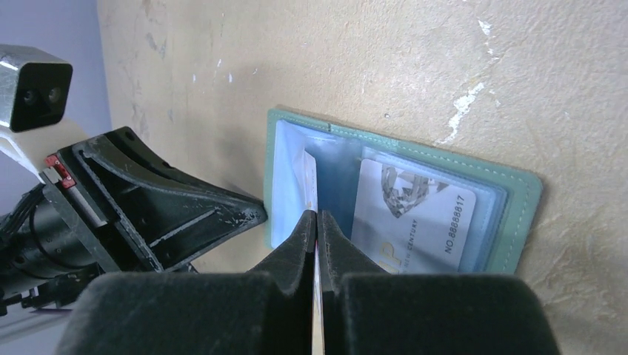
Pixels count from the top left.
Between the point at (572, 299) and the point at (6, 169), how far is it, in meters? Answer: Looks like 0.808 m.
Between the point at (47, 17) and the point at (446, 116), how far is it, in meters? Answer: Looks like 0.712 m.
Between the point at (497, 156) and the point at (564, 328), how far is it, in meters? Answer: Looks like 0.065 m.
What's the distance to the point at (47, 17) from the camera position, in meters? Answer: It's 0.545 m away.
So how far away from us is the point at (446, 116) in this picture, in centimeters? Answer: Close to 13.1 cm.
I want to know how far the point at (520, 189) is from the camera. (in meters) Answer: 0.115 m.
